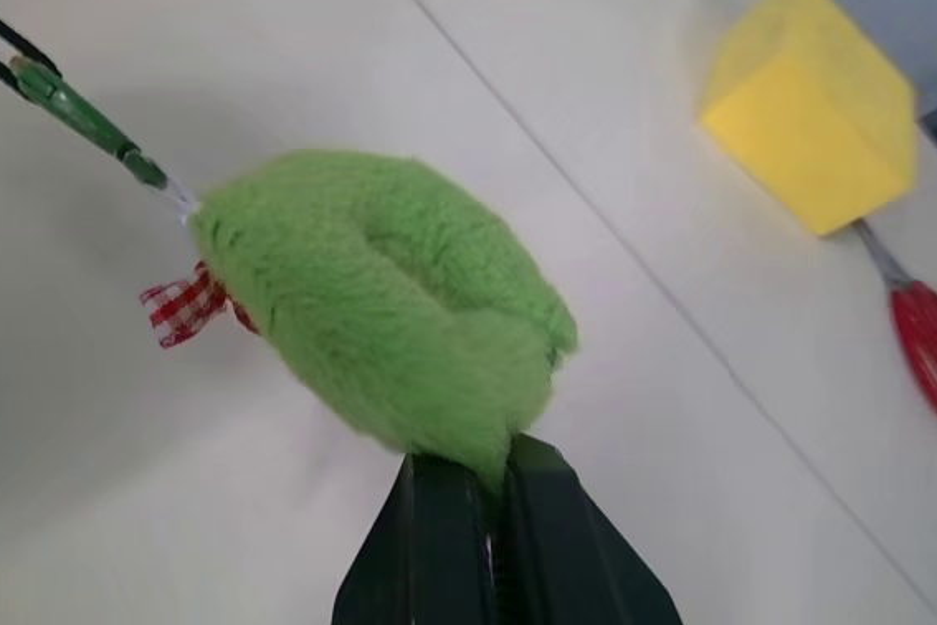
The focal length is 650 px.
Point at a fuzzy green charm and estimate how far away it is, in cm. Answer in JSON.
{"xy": [387, 286], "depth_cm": 8.6}
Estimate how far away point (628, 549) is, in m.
0.07
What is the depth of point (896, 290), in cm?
40.3
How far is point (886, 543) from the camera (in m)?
0.32
